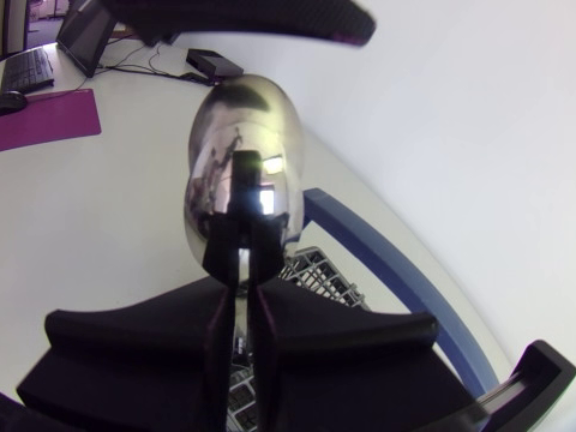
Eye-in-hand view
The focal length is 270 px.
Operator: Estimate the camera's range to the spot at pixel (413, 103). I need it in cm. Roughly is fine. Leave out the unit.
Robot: 54
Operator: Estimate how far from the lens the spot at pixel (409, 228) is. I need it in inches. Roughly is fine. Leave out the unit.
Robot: 24
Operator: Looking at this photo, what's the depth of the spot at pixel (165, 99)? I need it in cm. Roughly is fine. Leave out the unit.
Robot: 60
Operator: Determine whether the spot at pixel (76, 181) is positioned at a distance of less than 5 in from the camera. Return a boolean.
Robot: false
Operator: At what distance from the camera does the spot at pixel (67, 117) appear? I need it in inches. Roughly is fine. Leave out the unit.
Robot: 16
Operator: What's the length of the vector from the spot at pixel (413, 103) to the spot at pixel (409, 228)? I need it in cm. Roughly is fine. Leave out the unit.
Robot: 29
